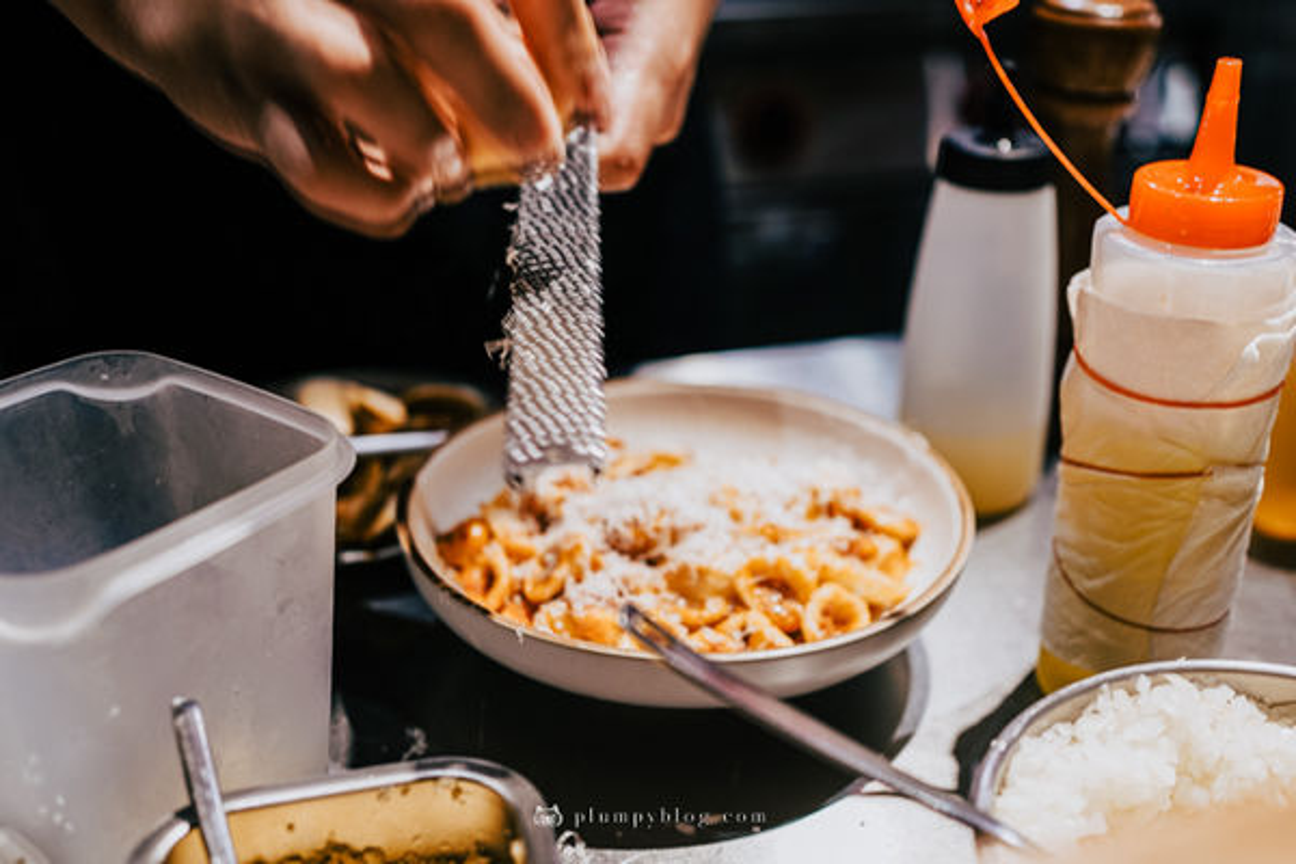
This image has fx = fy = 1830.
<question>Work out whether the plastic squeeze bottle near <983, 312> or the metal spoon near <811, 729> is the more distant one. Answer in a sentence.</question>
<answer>Of the plastic squeeze bottle near <983, 312> and the metal spoon near <811, 729>, the one farther from the camera is the plastic squeeze bottle.</answer>
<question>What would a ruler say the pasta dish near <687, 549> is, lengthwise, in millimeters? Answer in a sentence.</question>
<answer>The span of the pasta dish near <687, 549> along its longest direction is 192 millimeters.</answer>
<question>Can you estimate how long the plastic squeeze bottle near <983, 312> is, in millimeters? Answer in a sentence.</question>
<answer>The actual length of the plastic squeeze bottle near <983, 312> is close to 179 millimeters.</answer>
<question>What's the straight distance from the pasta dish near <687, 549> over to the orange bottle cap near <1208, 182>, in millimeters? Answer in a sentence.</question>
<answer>distance from the pasta dish near <687, 549> to the orange bottle cap near <1208, 182> is roughly 249 millimeters</answer>
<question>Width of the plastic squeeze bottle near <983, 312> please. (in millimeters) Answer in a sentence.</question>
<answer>The width across the plastic squeeze bottle near <983, 312> works out to 64 millimeters.</answer>
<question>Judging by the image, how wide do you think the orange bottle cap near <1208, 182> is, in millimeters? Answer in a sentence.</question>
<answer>The true width of the orange bottle cap near <1208, 182> is 49 millimeters.</answer>
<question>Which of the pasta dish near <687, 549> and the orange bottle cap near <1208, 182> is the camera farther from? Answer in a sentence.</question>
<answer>In terms of distance to the camera, between the pasta dish near <687, 549> and the orange bottle cap near <1208, 182> the larger belongs to the pasta dish.</answer>
